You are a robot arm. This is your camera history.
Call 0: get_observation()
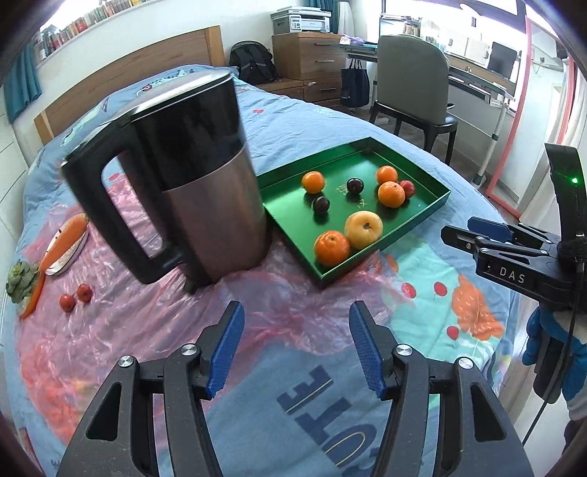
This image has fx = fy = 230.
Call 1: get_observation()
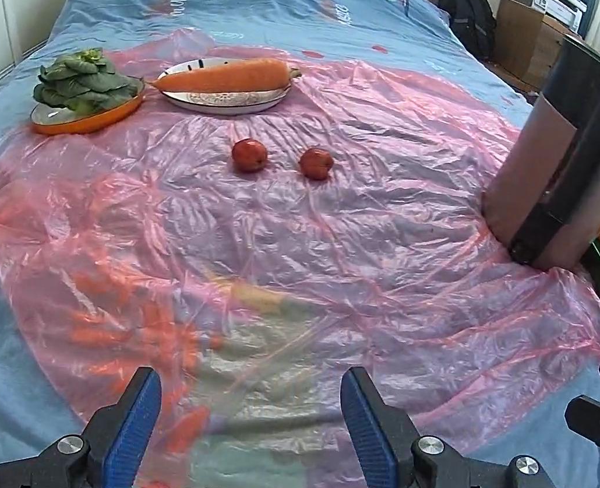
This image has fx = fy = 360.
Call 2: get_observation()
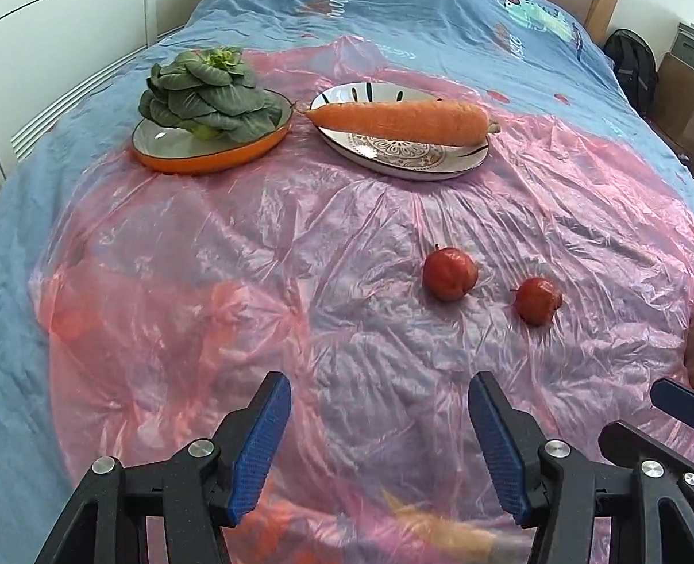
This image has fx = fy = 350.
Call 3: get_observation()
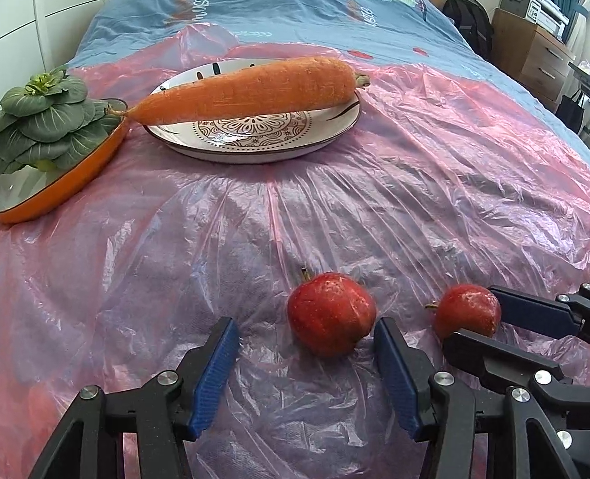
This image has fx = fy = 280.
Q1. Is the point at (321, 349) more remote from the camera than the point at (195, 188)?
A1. no

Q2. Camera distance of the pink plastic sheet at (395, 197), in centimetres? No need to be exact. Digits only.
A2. 16

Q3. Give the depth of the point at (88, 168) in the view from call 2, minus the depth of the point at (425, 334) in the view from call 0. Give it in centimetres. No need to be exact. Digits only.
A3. 4

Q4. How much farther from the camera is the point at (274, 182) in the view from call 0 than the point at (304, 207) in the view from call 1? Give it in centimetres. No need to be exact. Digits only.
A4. 8

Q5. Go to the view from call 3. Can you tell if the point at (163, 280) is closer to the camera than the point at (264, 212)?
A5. yes

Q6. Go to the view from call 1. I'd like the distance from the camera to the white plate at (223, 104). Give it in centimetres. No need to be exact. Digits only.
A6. 42

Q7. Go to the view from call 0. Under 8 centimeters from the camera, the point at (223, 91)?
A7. no

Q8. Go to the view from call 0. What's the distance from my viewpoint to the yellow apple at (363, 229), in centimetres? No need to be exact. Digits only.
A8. 28

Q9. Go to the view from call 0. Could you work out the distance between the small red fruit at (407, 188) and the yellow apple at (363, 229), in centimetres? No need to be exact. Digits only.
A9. 14

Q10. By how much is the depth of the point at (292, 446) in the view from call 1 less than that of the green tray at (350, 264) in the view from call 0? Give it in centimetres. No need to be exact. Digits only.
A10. 8

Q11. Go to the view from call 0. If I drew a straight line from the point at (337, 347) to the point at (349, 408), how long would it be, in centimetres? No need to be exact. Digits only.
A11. 7

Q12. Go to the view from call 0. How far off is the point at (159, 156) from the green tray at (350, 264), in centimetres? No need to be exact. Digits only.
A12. 23

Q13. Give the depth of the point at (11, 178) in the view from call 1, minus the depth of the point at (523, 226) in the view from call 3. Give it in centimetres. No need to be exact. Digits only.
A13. 13

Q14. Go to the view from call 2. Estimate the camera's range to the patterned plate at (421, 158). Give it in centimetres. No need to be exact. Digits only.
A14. 32

